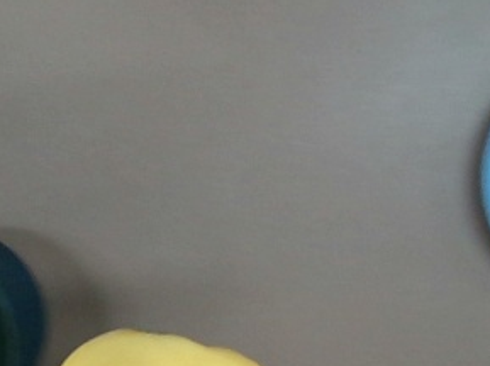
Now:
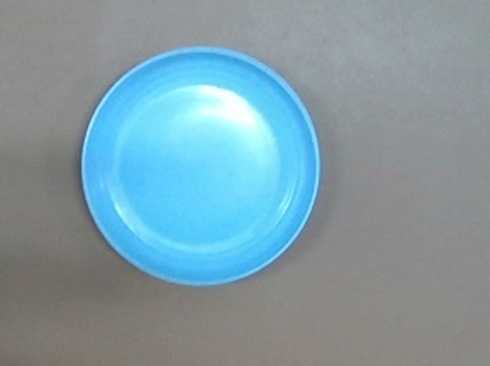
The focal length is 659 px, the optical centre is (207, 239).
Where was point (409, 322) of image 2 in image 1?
out of view
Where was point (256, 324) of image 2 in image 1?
out of view
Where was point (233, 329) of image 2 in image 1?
out of view
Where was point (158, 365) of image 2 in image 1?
out of view
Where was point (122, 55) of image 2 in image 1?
out of view
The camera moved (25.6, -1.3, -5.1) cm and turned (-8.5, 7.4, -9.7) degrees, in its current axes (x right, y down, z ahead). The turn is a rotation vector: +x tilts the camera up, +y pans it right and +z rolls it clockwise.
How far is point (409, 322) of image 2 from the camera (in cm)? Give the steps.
In image 1: out of view, so can't triangulate
Depth ~ 59.4 cm
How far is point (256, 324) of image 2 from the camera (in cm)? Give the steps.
In image 1: out of view, so can't triangulate
Depth ~ 59.6 cm
